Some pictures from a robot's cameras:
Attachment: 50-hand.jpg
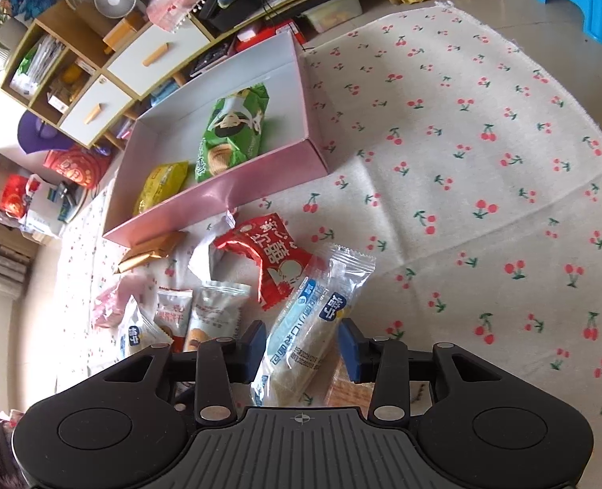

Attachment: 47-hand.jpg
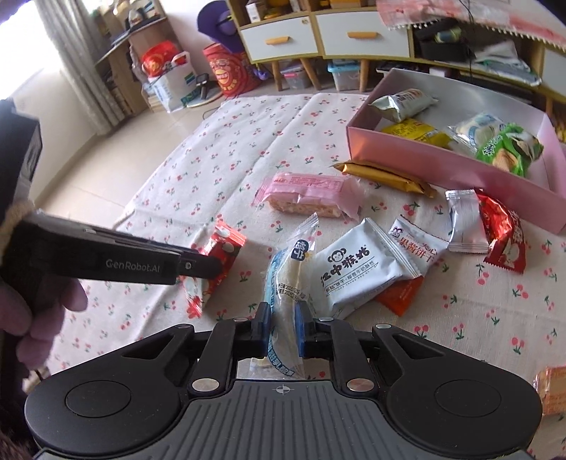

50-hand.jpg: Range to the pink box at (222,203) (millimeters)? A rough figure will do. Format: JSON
{"estimate_mm": 249}
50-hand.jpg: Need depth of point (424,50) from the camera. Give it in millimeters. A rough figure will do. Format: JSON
{"estimate_mm": 229}
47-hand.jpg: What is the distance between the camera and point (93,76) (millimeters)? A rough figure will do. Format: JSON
{"estimate_mm": 1443}
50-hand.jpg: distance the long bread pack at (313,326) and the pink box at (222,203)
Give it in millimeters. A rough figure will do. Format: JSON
{"estimate_mm": 152}
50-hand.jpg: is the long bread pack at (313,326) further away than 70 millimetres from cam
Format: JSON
{"estimate": true}
